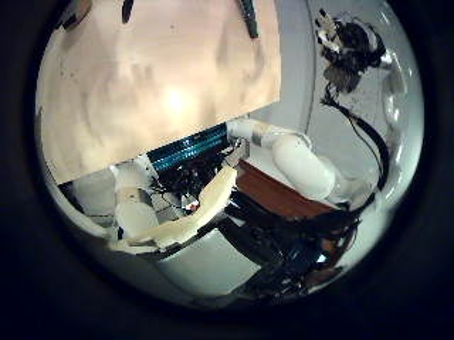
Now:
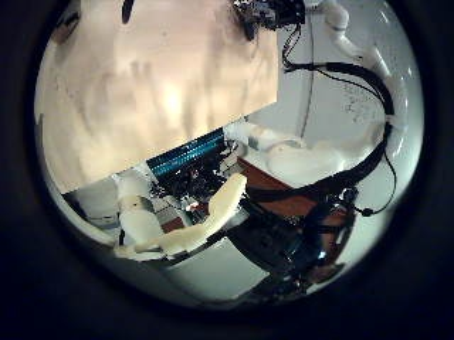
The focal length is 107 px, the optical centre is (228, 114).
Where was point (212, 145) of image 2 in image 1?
[214, 141]
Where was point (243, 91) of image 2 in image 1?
[246, 88]
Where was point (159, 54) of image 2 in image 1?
[166, 47]
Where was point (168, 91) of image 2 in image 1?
[172, 83]
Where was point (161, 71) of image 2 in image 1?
[166, 64]
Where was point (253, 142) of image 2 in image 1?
[256, 139]
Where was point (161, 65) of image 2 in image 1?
[167, 58]
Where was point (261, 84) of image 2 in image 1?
[264, 82]
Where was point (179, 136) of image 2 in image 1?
[182, 129]
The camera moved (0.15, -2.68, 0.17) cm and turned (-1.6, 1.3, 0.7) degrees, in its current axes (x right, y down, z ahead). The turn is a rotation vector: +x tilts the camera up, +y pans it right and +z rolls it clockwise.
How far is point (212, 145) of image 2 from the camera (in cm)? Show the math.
Same point in image 1: (214, 141)
Lens distortion: small
Without the rotation = (214, 141) rotated by (1.6, -1.3, -0.7) degrees = (212, 138)
Parallax in y = 138 - 145 = -7 px, too small to triangulate
Depth by eye: about 45.0 cm
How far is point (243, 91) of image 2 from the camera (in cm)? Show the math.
Same point in image 1: (246, 88)
Lens distortion: small
Without the rotation = (246, 88) rotated by (1.6, -1.3, -0.7) degrees = (243, 85)
Parallax in y = 85 - 91 = -6 px, too small to triangulate
Depth by eye: about 43.2 cm
